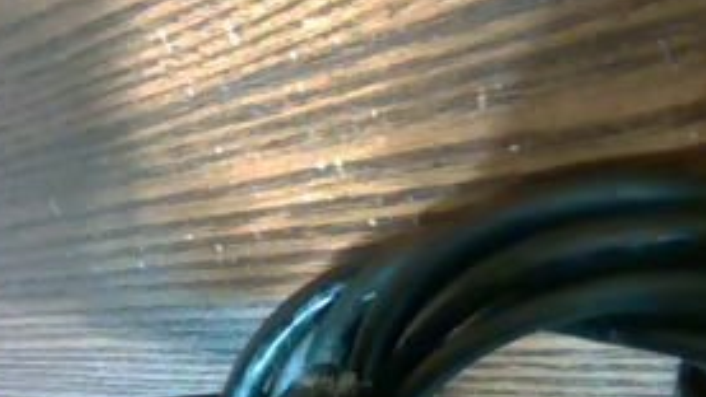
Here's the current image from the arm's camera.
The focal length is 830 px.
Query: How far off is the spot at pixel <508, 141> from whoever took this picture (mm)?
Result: 90 mm.
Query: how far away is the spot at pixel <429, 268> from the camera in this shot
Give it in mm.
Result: 103 mm.
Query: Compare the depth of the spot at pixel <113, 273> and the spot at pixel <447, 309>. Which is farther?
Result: The spot at pixel <113, 273>.
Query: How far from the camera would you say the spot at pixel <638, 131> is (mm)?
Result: 80 mm.
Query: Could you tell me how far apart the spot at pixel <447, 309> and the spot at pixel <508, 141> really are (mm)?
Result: 24 mm.
